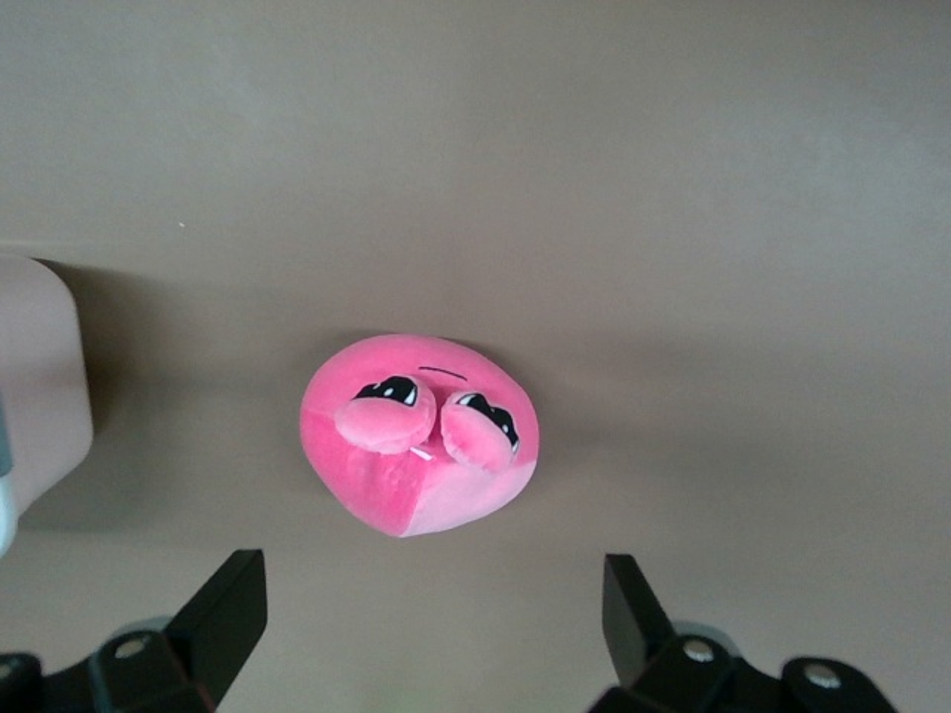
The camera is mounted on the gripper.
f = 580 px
Q1. What's the distance to the plush near x=421, y=434 from the camera position? I need it in centimetres.
A1. 34.0 cm

Q2. Edge to edge, how wide is the plush near x=421, y=434? I need it in centimetres.
A2. 15.8 cm

